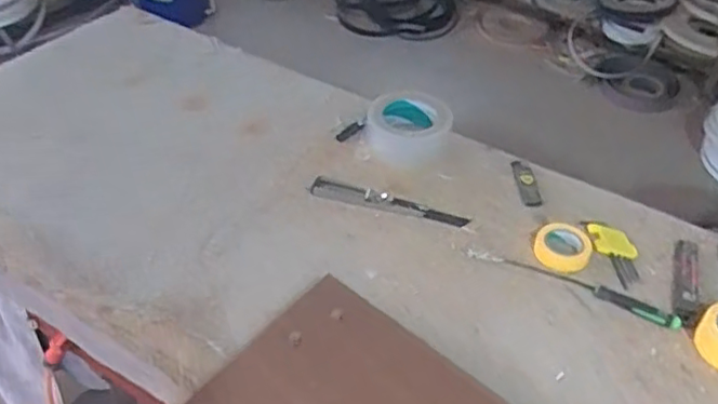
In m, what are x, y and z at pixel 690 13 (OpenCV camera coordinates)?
(1.218, -0.694, 2.532)

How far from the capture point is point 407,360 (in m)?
0.610

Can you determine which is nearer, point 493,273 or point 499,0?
point 493,273

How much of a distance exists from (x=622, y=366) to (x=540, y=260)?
0.490ft

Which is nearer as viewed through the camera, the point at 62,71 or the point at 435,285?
the point at 435,285

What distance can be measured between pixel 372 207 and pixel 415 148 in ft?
0.369

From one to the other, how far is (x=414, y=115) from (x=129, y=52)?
1.471 feet

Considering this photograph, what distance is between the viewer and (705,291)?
75.6 cm

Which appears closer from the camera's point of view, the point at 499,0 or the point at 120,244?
the point at 120,244

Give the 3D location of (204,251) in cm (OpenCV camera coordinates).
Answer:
(-17.7, 5.7, 79.1)

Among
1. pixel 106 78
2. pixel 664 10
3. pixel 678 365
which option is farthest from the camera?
pixel 664 10

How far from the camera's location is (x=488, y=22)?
9.275 feet

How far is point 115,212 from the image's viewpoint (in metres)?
0.868

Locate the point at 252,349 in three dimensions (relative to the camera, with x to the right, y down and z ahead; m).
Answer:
(-0.103, 0.143, 0.667)

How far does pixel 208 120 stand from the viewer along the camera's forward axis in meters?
0.976

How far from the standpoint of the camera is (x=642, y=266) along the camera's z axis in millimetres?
790

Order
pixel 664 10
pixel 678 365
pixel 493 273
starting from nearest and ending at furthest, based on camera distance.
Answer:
pixel 678 365 < pixel 493 273 < pixel 664 10

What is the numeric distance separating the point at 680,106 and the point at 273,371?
85.96 inches

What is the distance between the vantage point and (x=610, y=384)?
26.80 inches

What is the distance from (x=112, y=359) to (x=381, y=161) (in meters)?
0.409

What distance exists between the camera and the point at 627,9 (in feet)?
8.549

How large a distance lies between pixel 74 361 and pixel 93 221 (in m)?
0.305

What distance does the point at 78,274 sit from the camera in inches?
30.49
